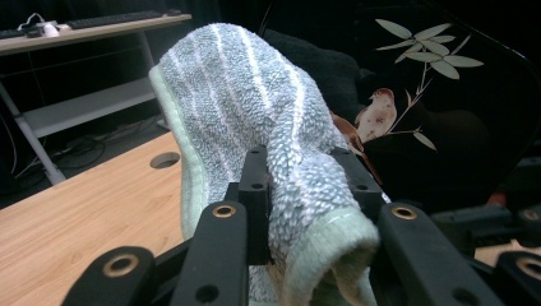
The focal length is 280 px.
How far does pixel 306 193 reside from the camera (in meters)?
0.076

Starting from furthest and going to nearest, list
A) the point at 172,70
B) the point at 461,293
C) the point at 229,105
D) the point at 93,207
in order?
the point at 93,207
the point at 172,70
the point at 229,105
the point at 461,293

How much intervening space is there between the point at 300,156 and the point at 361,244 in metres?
0.033

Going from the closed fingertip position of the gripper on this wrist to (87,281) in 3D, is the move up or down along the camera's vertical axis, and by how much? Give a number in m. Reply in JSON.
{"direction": "down", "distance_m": 0.017}

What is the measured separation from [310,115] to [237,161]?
42 mm

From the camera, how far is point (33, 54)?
4.686 ft

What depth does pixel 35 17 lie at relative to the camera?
4.470ft

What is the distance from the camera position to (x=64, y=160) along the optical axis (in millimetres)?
1707

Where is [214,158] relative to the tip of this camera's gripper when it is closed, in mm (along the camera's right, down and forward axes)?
(-37, -5, 24)

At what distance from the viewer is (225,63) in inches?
6.02

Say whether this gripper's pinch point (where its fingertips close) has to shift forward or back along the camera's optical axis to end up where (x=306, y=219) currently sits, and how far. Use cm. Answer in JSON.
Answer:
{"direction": "back", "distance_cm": 4.2}

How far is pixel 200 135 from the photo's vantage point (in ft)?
0.486

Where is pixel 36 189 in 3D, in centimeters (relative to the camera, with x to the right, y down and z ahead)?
(-124.6, 19.1, 145.9)

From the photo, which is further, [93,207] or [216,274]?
[93,207]

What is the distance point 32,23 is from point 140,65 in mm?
534

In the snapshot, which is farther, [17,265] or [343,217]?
[17,265]

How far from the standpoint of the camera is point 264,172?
0.091 metres

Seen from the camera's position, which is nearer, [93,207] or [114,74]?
[93,207]

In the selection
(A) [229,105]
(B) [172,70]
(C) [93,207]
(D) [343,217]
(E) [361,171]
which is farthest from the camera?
(C) [93,207]

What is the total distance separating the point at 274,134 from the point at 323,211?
1.61 inches

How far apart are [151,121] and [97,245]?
1.915m

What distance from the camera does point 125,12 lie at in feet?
5.165

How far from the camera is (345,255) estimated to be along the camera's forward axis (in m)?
0.072

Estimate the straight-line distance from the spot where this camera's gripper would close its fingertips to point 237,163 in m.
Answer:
0.029

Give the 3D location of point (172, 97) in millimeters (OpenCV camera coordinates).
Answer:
(-60, -34, 168)

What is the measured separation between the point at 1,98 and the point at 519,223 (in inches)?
73.39

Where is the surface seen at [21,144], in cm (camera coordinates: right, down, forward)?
(-133.3, -4.7, 146.7)
